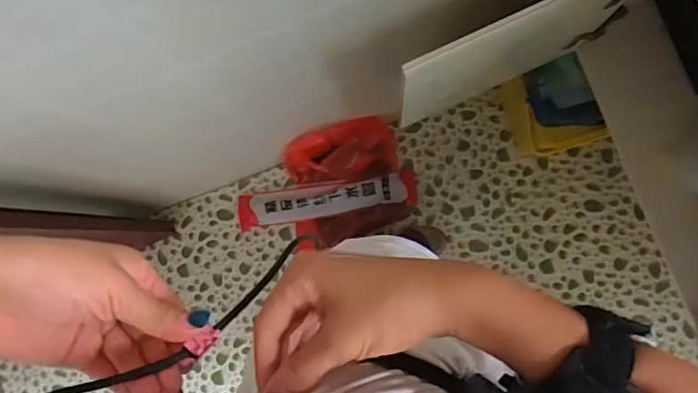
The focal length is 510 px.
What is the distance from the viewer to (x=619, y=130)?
1012 millimetres

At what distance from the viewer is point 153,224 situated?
1302 mm

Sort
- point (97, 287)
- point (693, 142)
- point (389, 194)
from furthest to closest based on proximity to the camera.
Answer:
1. point (389, 194)
2. point (693, 142)
3. point (97, 287)

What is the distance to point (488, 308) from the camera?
0.791 feet

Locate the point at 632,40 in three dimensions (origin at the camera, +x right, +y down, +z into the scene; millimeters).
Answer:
(521, -287, 962)

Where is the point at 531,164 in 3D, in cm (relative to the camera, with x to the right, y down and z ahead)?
(44.9, -7.8, 127.7)

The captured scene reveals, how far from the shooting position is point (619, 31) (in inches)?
38.47

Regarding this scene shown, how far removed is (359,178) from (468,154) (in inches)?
10.82

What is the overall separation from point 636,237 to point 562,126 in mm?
411

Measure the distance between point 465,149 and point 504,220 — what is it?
0.655 ft

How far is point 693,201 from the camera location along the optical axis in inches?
36.42

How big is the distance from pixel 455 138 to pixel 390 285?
108.3 cm

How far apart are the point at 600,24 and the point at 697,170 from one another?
0.312m

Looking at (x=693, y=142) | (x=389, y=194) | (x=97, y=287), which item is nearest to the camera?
(x=97, y=287)

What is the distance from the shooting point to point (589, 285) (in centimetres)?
123.4

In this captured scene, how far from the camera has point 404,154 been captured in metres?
1.307

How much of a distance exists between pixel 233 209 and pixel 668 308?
1076 millimetres

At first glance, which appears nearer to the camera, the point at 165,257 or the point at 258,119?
the point at 258,119

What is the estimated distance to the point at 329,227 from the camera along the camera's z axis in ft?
4.243

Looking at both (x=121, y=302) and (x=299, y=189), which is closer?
(x=121, y=302)

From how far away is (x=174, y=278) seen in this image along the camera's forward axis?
1320 millimetres

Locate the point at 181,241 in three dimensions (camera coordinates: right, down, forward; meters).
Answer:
(-0.444, 0.119, 1.326)

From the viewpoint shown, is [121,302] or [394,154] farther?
[394,154]
